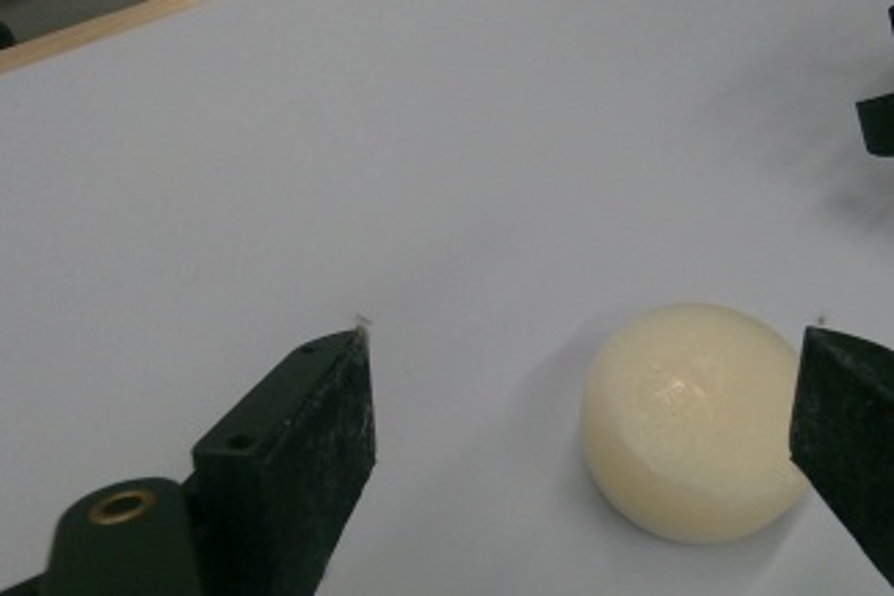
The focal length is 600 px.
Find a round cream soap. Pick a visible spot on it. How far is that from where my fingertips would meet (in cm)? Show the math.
Where the fingertips would meet: at (572, 371), depth ≈ 11.4 cm
Round cream soap: at (693, 420), depth ≈ 15.4 cm
Ahead = object depth - fingertip depth = 15.4 - 11.4 = 4.0 cm
Right of the fingertips ≈ 3.5 cm
Down from the fingertips ≈ 1.5 cm
Total distance = sqrt(ahead^2 + right^2 + down^2) = sqrt(4.0^2 + 3.5^2 + 1.5^2) = 5.5 cm
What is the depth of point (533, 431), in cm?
19.1
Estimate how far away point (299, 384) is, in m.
0.081
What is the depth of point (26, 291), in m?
0.223
